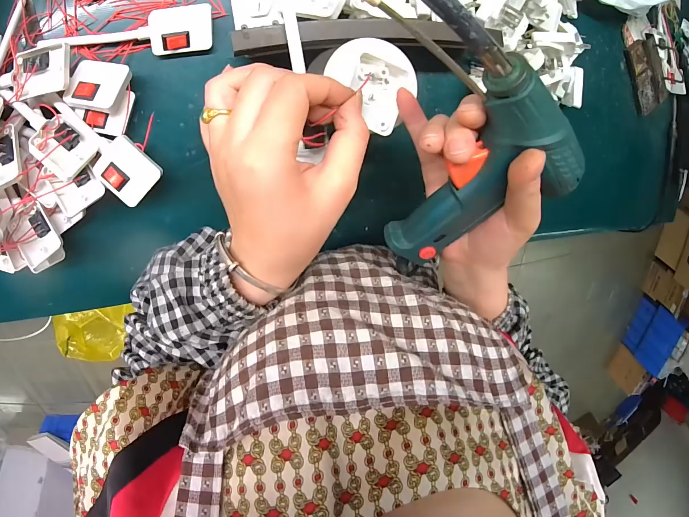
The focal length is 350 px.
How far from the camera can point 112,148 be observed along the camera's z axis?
0.667 ft

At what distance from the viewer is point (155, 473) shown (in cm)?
15.9

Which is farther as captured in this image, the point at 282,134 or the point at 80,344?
the point at 80,344

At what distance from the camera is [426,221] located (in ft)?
0.725

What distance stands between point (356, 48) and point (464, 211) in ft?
0.397

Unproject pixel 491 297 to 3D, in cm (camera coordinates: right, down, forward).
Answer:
(12.2, 3.0, 26.8)

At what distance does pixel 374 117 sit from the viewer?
0.214 m

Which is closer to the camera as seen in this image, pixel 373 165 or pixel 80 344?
pixel 373 165

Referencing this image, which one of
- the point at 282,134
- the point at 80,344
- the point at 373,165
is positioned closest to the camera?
the point at 282,134

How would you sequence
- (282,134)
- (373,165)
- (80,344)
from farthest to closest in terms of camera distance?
(80,344)
(373,165)
(282,134)

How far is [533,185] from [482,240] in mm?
61

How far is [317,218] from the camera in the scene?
189mm

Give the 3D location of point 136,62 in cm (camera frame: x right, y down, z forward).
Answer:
(-15.6, -15.8, 20.6)

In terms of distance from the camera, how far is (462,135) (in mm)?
173

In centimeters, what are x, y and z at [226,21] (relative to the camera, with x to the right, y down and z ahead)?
(-8.3, -18.5, 21.2)

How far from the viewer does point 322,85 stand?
167mm

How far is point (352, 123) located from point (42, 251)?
0.254m

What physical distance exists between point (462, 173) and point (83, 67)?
272 millimetres

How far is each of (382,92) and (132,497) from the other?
0.299m

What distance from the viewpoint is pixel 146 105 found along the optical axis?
0.731 ft

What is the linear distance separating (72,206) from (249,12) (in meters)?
0.198

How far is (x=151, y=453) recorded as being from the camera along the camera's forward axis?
0.170 metres
